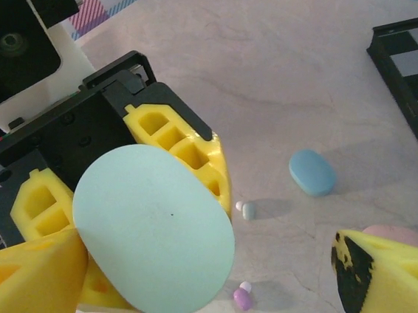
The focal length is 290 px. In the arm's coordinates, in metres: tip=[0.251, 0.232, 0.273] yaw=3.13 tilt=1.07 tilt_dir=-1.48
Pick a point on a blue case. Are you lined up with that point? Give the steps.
Blue case: pixel (312, 172)
Where the gripper would land, going straight down: (210, 246)
Gap right in the image ≈ 0.083 m
Gap up in the image ≈ 0.135 m
Image right, in the arm's axes = (cos(yaw), sin(yaw)) = (cos(3.13), sin(3.13)) = (-1.000, 0.012)
Image up, in the arm's axes = (-sin(yaw), cos(yaw)) = (-0.012, -1.000)
Move = gap right × image right + gap up × image up = 0.083 × (-1.000, 0.012) + 0.135 × (-0.012, -1.000) = (-0.085, -0.134) m
New position = tip + move = (0.251, 0.232) + (-0.085, -0.134) = (0.166, 0.098) m
Length of the move = √((-0.085)² + (-0.134)²) = 0.159 m
Lined up (within 0.02 m)? 0.159 ≥ 0.02, so no
